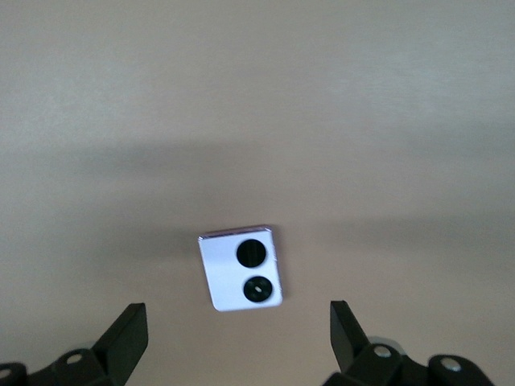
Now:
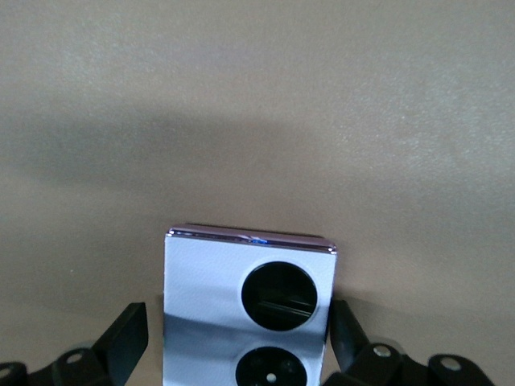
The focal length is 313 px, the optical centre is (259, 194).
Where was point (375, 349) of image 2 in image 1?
on the gripper
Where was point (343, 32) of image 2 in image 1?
[249, 140]
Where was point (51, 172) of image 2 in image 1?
[141, 225]
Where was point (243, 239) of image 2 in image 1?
[230, 233]
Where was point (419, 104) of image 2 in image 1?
[288, 161]
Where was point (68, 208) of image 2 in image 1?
[153, 239]
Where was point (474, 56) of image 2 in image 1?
[304, 137]
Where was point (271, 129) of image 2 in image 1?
[231, 185]
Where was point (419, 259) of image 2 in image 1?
[309, 224]
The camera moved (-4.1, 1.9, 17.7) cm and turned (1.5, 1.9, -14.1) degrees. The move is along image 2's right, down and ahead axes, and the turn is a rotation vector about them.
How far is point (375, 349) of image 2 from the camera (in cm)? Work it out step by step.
Match in image 1: it moves with the camera, so can't triangulate
Estimated depth ≈ 10.5 cm
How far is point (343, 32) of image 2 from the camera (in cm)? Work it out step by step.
Match in image 1: (249, 140)
Lens distortion: small
Corrected for the turn = (249, 140) rotated by (-1.5, -1.9, 14.1) degrees = (251, 146)
Parallax in y = 146 - 32 = 114 px
Pixels from centre = 146 - 194 = -48 px
Depth = (focal length · move down - pixels from centre · move ahead) / parallax = (313 · 1.9 - (-48) · 17.7) / 114 = (594.7 - (-849.6)) / 114 = 1444.3 / 114 = 12.7 cm
